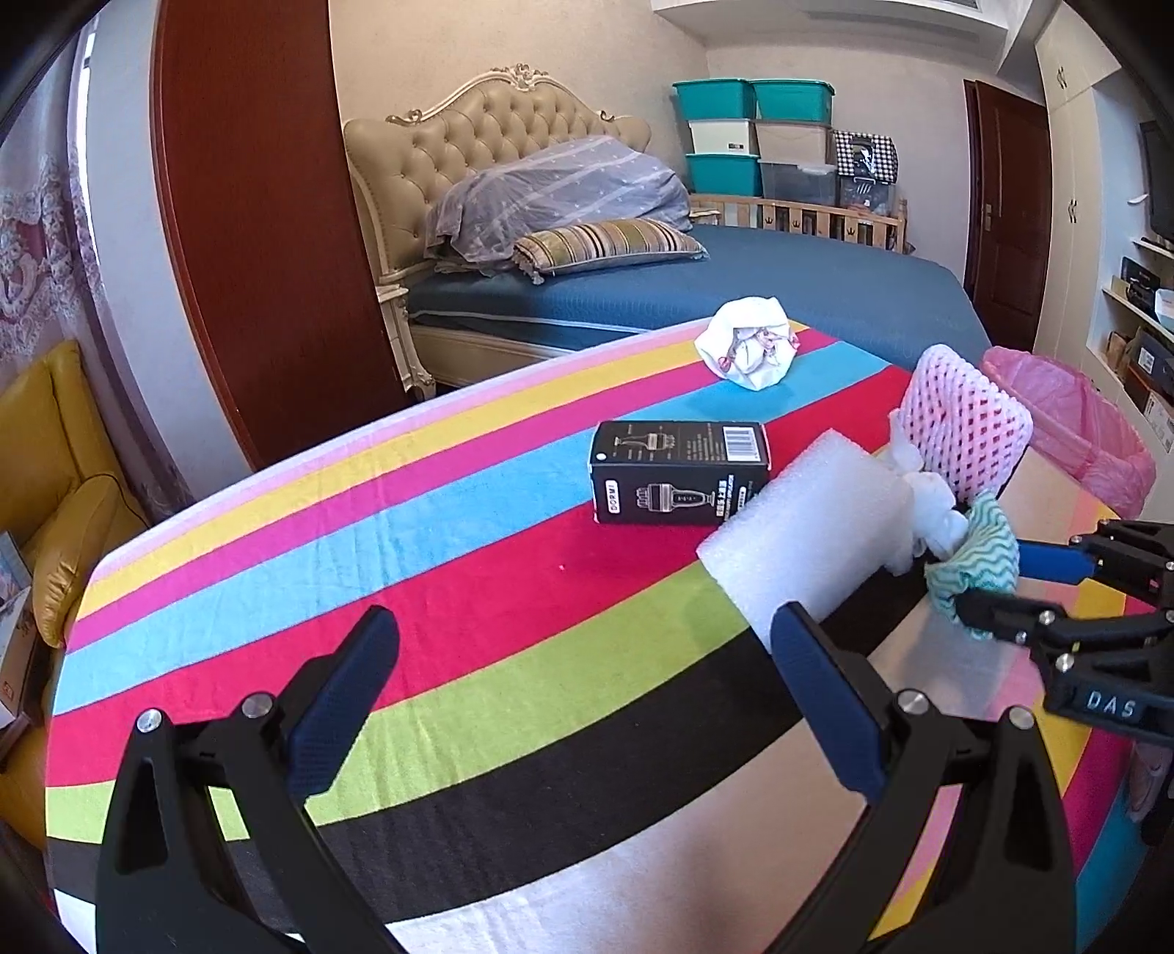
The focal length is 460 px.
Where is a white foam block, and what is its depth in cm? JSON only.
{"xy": [833, 518], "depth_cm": 15.4}
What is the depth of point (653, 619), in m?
0.184
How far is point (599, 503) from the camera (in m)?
0.222
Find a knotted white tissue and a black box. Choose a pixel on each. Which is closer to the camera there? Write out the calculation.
Knotted white tissue: pixel (748, 343), depth: about 31.1 cm
Black box: pixel (654, 472), depth: about 20.6 cm
Comparison: 20.6 < 31.1
Answer: black box
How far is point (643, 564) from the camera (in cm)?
20.8
